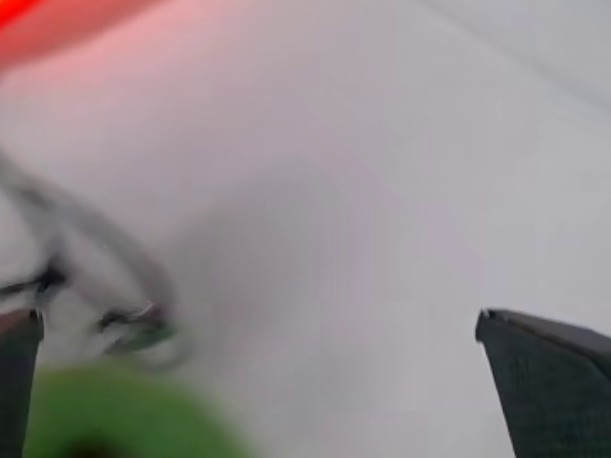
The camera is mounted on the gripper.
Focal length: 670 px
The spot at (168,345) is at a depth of 177 mm.
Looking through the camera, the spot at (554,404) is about 85 mm away.
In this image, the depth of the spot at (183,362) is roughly 174 mm.
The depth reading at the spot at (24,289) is 180 mm.
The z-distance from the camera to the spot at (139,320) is 179 mm.
